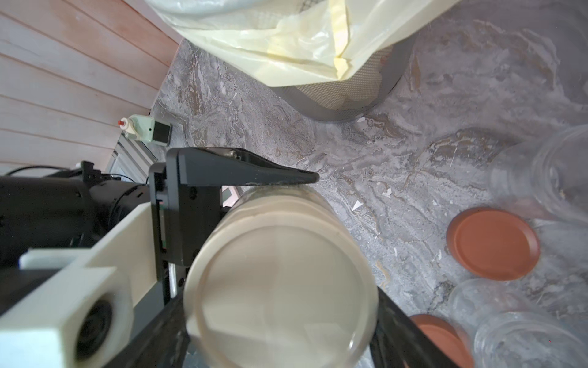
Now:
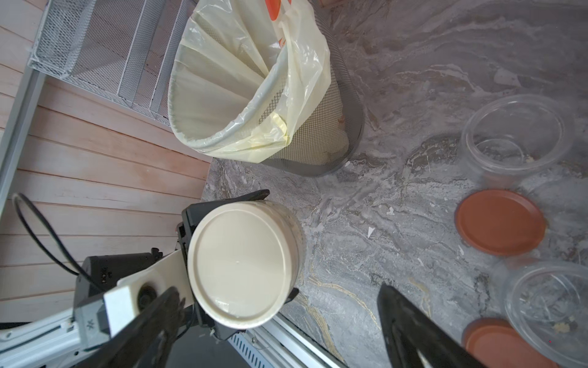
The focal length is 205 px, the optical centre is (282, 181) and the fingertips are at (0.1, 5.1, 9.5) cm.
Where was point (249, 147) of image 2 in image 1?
[263, 51]
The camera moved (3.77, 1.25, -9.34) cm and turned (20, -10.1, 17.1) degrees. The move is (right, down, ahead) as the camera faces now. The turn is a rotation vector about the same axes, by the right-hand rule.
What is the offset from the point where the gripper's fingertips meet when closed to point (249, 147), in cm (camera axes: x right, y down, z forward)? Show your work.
Match in image 1: (263, 51)
Lens distortion: small
With the camera's turn undone = (263, 51) rotated by (-20, 10.1, -17.1) degrees = (277, 141)
Shift in x = 277 - 249 = 28 px
Pixels from centre = 277 - 282 = -5 px
Depth = (focal length · move right - pixels from centre · move ahead) / shift = (205 · 3.77 - (-5) · (-9.34)) / 28 = (772.85 - 46.7) / 28 = 726.15 / 28 = 25.9 cm
Right of the camera ≈ -4.2 cm
Down from the camera ≈ -4.0 cm
Offset = (right, down, depth) - fingertips = (-4.2, -4.0, 25.9) - (0.1, 5.1, 9.5) = (-4.3, -9.1, 16.4) cm
Between the fingers? no
